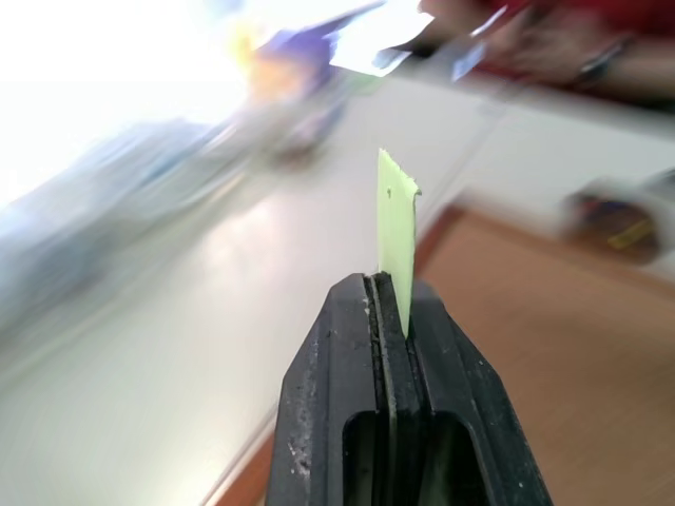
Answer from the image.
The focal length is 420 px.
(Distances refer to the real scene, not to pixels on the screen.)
A straight line from point (452, 168) to point (408, 267) would be 466 mm long.
The camera depth at point (90, 179) is 346 mm.
The camera is separated from point (542, 30) by 809 mm.
The distance between the lens and point (459, 238) is 405 mm.
